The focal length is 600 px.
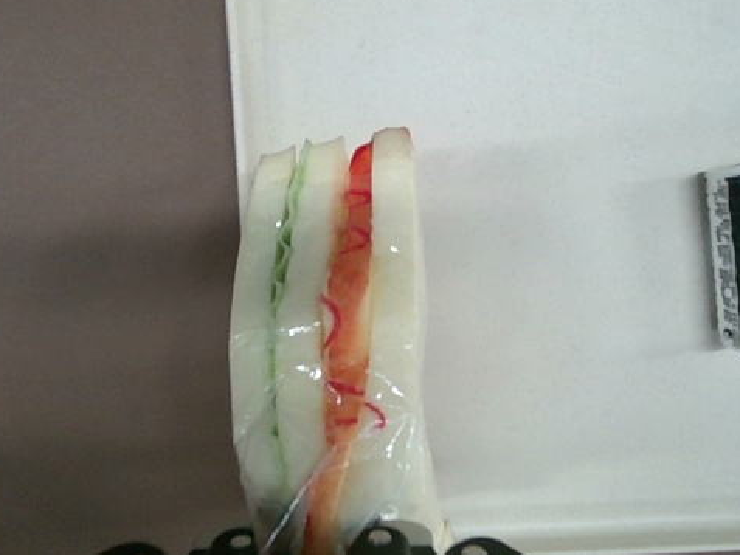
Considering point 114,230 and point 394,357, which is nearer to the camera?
point 394,357

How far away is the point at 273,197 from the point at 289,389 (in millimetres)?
48

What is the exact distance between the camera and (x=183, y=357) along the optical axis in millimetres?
262

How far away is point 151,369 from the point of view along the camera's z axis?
0.264 m

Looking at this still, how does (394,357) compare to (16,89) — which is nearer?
(394,357)

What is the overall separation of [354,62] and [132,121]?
91 mm

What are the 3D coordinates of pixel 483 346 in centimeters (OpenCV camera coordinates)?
(4.9, 3.0, 25.8)

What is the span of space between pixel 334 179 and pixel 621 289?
159 millimetres

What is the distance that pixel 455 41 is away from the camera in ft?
0.762

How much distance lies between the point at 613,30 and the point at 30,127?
235 mm

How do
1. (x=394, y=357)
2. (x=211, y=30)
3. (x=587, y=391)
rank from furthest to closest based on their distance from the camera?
(x=587, y=391) > (x=211, y=30) > (x=394, y=357)

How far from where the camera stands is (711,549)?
274mm

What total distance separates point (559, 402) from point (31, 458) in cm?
23.2

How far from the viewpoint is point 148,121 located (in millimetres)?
242

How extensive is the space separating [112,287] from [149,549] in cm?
16.6

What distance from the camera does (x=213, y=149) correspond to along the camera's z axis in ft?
0.801

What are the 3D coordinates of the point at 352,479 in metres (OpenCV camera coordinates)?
(-0.003, 0.042, 0.127)

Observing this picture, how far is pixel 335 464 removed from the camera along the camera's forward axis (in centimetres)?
12.8

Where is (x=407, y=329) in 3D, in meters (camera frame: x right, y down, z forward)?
(0.009, 0.012, 0.137)

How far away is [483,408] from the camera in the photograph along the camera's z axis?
0.866ft

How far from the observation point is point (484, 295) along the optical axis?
253mm

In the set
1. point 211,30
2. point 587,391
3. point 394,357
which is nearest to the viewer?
point 394,357

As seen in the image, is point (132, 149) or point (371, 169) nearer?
point (371, 169)
